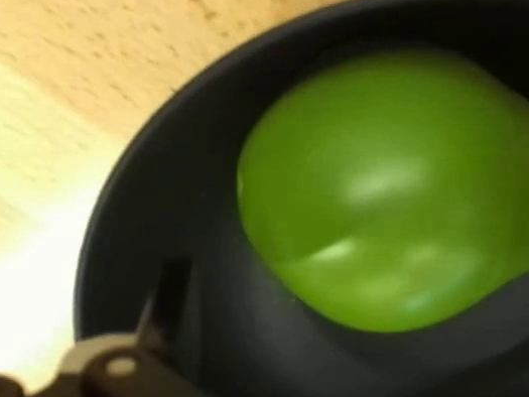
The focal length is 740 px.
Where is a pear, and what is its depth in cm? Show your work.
Pixel: (428, 190)
Edge pixels: (388, 51), (488, 295)
Apparent size = √((488 - 388)² + (295 - 51)²) = 264 px
True size ≈ 5.1 cm
Depth = focal length × true size / apparent size = 740 × 5.1 / 264 = 14.3 cm
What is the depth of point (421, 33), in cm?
14.4
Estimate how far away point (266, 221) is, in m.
0.14
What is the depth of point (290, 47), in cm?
13.5
